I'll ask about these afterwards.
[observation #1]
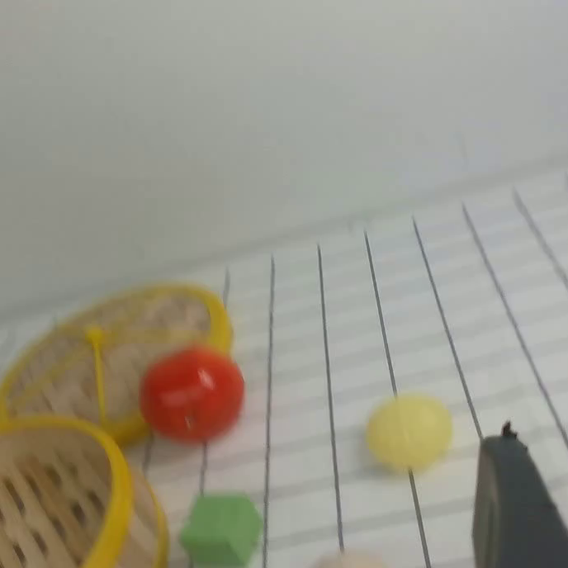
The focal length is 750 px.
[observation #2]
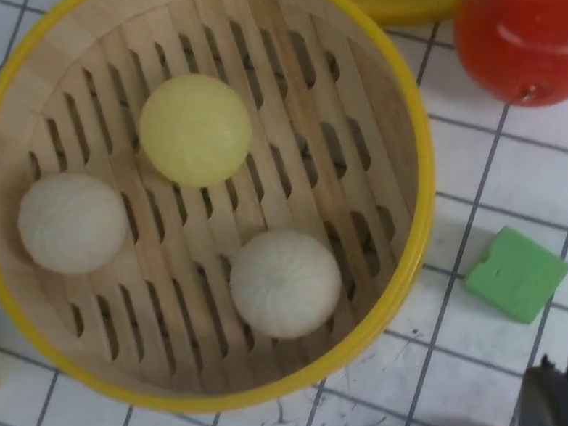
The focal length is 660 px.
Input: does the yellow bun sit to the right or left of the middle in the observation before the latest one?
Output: right
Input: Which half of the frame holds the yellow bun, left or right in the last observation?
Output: left
